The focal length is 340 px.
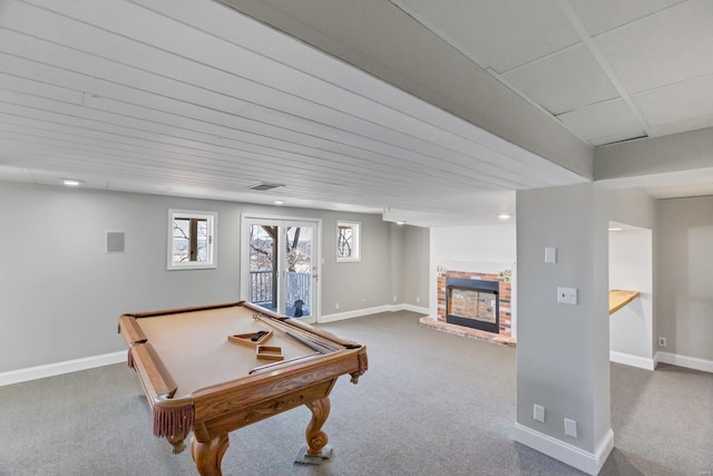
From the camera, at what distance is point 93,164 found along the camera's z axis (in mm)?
2084

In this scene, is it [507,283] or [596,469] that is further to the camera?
[507,283]

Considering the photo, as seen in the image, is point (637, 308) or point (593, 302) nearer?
point (593, 302)

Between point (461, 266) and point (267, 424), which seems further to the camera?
point (461, 266)

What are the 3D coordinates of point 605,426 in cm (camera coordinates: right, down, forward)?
(186, 141, 254)

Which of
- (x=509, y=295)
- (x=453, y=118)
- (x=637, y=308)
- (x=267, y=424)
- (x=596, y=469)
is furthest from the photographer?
(x=509, y=295)

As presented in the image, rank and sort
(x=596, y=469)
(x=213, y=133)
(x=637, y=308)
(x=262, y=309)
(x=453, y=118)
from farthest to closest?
(x=637, y=308) → (x=262, y=309) → (x=596, y=469) → (x=213, y=133) → (x=453, y=118)

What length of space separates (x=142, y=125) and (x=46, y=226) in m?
3.74

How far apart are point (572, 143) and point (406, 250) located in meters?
5.89

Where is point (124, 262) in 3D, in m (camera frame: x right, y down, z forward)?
(-3.02, 0.32, 4.40)

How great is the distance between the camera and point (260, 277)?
5.93 metres

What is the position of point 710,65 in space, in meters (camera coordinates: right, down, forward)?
(1.32, -0.64, 1.26)

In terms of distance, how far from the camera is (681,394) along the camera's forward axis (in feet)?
11.7

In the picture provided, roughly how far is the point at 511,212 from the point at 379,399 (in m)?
2.86

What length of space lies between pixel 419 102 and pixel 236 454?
2747 millimetres

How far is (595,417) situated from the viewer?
2.35m

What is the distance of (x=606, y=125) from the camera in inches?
73.4

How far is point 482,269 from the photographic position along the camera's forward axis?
6.08 meters

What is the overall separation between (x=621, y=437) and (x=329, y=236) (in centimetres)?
495

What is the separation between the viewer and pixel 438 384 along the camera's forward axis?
3805 millimetres

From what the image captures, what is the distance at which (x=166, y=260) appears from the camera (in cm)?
470

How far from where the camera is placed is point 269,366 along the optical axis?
201cm

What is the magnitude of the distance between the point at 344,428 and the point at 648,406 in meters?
2.98
